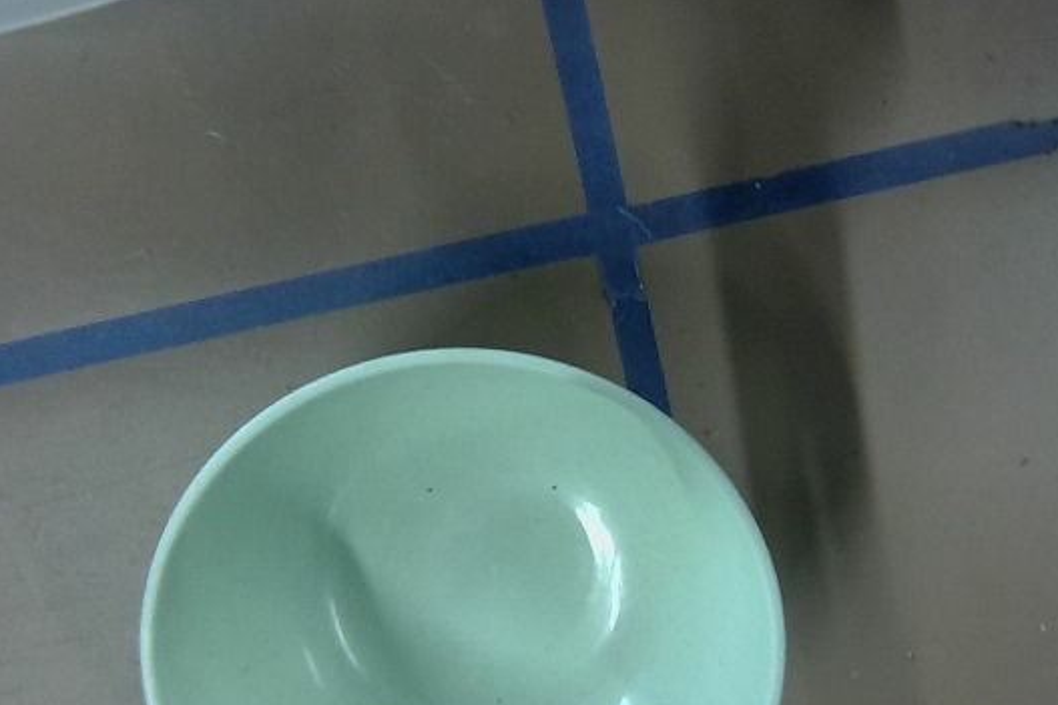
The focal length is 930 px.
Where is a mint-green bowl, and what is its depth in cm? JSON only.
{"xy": [472, 547], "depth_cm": 24.1}
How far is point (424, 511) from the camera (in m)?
0.238
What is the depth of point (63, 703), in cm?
25.1
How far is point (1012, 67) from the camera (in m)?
0.231
